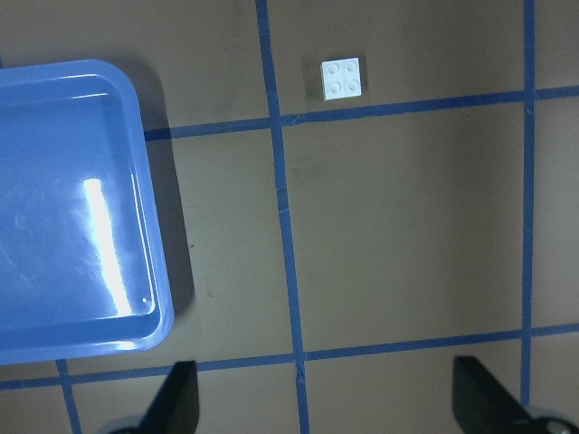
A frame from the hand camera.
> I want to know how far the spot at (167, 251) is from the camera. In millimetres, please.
415mm
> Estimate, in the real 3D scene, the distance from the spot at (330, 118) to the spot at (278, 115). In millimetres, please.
49mm
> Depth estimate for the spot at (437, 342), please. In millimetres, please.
441mm
